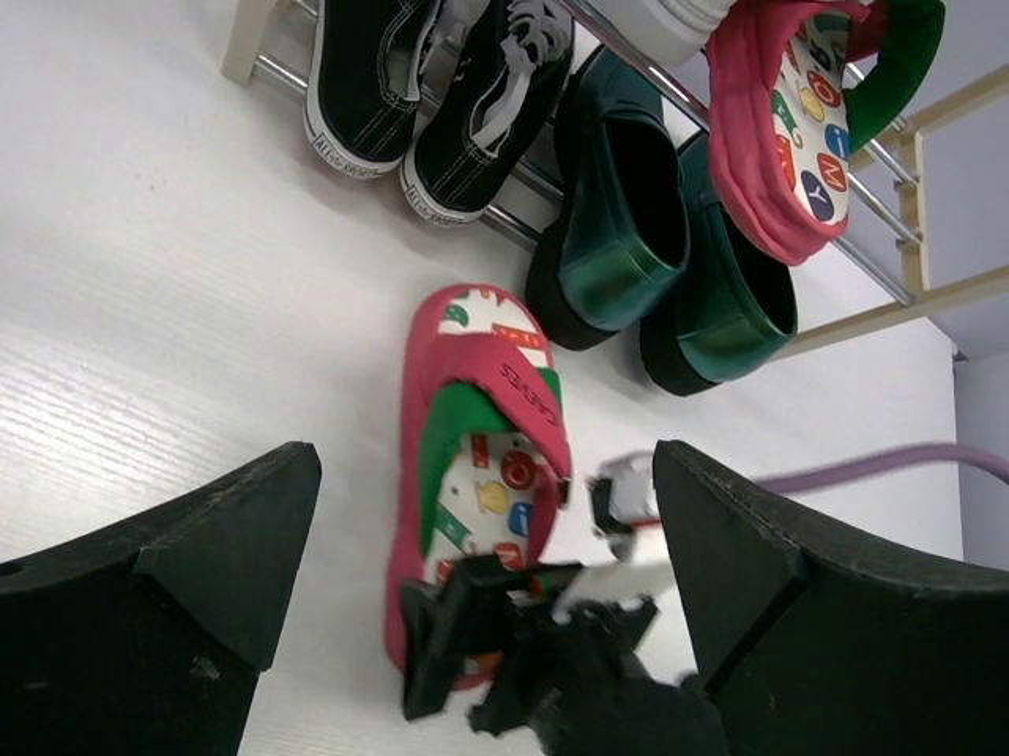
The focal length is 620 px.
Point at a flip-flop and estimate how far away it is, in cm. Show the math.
Location: (484, 455)
Edge pixels: (402, 473), (567, 487)
Span in the image = sqrt((567 - 402)^2 + (487 - 473)^2) = 166 px
Physical span ≈ 9.7 cm
Distance = focal length * physical span / span in the image = 620 * 9.7 / 166 = 36.2 cm
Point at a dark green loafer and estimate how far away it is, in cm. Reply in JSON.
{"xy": [615, 251], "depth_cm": 37.0}
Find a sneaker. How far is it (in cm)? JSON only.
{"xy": [513, 66], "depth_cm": 37.9}
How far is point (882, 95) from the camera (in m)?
0.335
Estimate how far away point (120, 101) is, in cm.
35.2
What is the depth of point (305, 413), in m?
0.369
